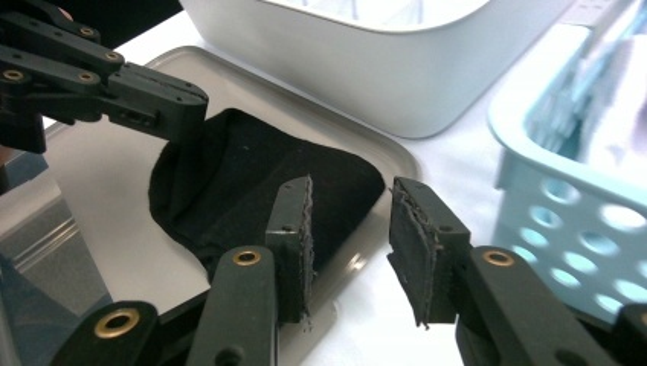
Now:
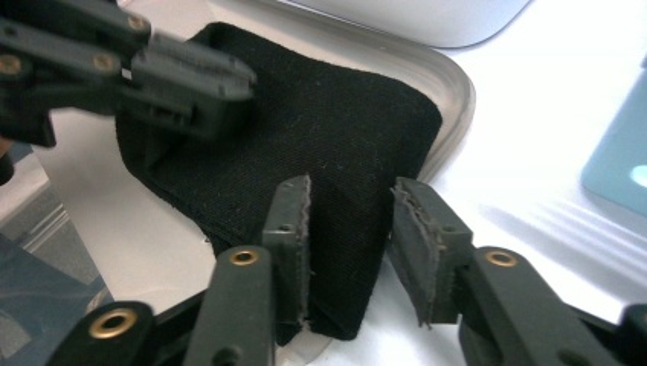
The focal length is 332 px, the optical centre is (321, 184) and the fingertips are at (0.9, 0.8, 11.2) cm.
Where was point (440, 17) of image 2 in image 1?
[395, 116]
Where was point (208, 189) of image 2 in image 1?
[213, 228]
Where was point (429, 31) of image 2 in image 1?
[390, 123]
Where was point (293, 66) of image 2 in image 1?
[283, 140]
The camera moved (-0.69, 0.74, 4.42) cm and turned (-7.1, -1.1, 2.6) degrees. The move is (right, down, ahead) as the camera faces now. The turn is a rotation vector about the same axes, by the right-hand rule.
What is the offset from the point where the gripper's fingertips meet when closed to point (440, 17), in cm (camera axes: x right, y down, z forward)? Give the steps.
Match in image 1: (395, 116)
Lens distortion: small
Corrected for the turn = (395, 116) rotated by (7.1, 1.1, -2.6) degrees = (400, 68)
Disparity in y = 68 − 17 = 51 px
Pixels from centre = 68 − 184 = -116 px
Depth = (focal length × move down − pixels from centre × move ahead) / disparity = (332 × 0.74 − (-116) × 4.42) / 51 = (245.68 − (-512.72)) / 51 = 758.4 / 51 = 14.9 cm
Right of the camera = (x − centre x) × depth / focal length = (440 − 321) × 14.9 / 332 = 5.3 cm
Down from the camera = (y − centre y) × depth / focal length = (17 − 184) × 14.9 / 332 = -7.5 cm
From the fingertips = (right, down, depth) − fingertips = (5.3, -7.5, 14.9) − (0.9, 0.8, 11.2) = (4.4, -8.3, 3.7) cm
Between the fingers? no
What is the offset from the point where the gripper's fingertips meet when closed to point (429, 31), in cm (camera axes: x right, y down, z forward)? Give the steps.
Match in image 1: (390, 123)
Lens distortion: small
Corrected for the turn = (390, 123) rotated by (7.1, 1.1, -2.6) degrees = (395, 76)
Disparity in y = 76 − 31 = 45 px
Pixels from centre = 76 − 184 = -108 px
Depth = (focal length × move down − pixels from centre × move ahead) / disparity = (332 × 0.74 − (-108) × 4.42) / 45 = (245.68 − (-477.36)) / 45 = 723.04 / 45 = 16.1 cm
Right of the camera = (x − centre x) × depth / focal length = (429 − 321) × 16.1 / 332 = 5.2 cm
Down from the camera = (y − centre y) × depth / focal length = (31 − 184) × 16.1 / 332 = -7.4 cm
From the fingertips = (right, down, depth) − fingertips = (5.2, -7.4, 16.1) − (0.9, 0.8, 11.2) = (4.3, -8.2, 4.9) cm
Between the fingers? no
